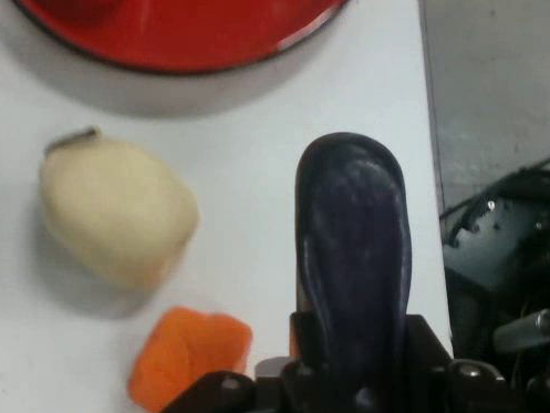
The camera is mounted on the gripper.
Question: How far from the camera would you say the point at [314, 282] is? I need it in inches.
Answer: 6.9

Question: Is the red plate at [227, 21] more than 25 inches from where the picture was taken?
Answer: No

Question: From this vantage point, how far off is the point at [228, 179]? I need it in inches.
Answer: 15.8

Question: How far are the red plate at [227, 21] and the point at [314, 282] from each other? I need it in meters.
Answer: 0.291

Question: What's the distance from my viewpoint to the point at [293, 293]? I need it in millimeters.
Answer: 382

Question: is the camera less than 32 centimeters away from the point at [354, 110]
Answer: No

